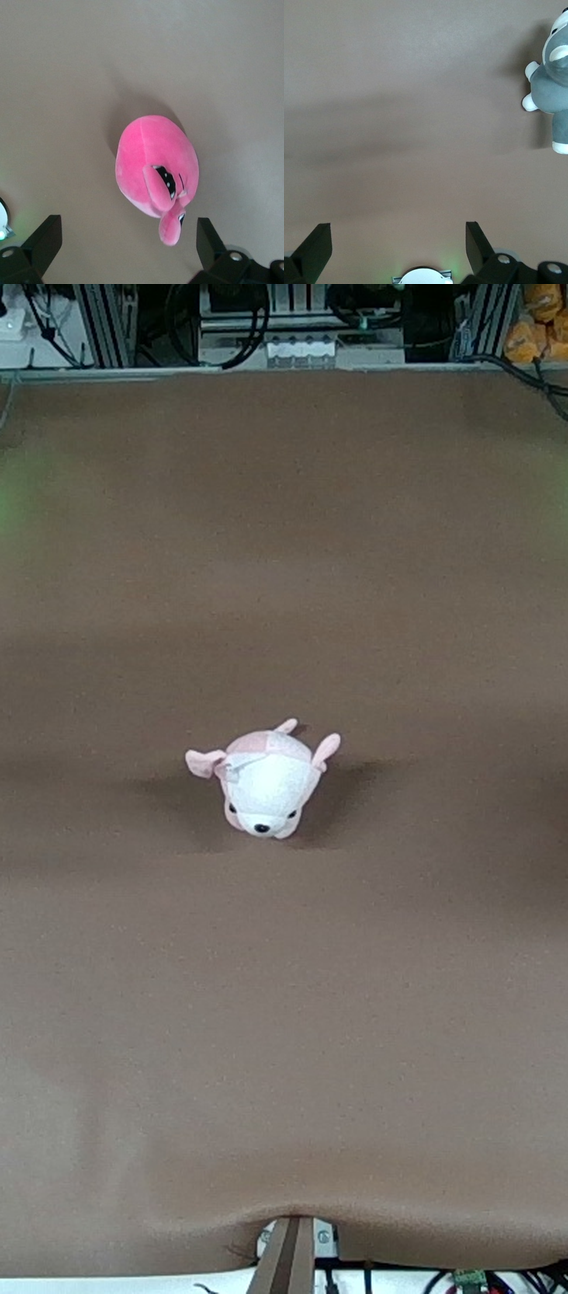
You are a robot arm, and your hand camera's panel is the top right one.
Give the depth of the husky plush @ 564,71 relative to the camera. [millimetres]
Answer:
406
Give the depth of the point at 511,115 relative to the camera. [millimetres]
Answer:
563
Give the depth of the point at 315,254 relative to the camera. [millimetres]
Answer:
122
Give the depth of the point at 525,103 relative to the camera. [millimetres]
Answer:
545
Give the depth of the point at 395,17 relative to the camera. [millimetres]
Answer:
476
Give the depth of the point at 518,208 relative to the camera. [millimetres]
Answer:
649
